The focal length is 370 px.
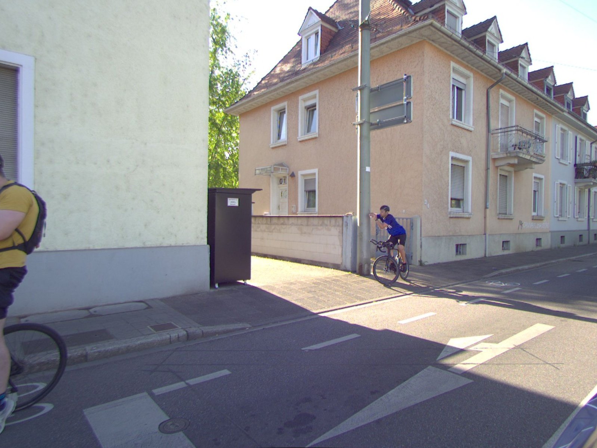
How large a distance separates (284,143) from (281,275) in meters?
10.1

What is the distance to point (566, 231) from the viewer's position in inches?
855

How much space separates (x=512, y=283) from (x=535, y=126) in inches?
502

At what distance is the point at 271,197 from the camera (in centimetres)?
1864

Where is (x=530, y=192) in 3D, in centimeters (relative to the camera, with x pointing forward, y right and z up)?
(1812, 1139, 147)

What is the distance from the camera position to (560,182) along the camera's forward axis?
20956 millimetres

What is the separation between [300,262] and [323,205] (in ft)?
16.2

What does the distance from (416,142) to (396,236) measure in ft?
14.2

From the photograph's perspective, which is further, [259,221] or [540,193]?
[540,193]

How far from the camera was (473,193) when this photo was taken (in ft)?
46.8

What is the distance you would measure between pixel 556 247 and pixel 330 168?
13.5 metres

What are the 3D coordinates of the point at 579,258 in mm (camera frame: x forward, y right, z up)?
(15329, 11643, -1398)

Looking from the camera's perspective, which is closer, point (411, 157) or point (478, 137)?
point (411, 157)

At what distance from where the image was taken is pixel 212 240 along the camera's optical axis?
7.47 metres

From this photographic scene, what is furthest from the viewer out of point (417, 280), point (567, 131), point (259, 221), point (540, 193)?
point (567, 131)

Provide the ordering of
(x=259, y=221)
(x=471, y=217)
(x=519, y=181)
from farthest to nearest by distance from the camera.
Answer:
(x=519, y=181)
(x=471, y=217)
(x=259, y=221)

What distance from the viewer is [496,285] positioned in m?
8.88

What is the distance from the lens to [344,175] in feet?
48.4

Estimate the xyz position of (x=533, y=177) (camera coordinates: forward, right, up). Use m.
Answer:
(18.24, 11.59, 2.23)

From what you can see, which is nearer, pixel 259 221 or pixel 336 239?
pixel 336 239

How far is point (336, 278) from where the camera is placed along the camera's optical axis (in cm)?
879

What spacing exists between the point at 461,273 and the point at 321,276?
177 inches

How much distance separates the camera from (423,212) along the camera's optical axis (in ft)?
39.8
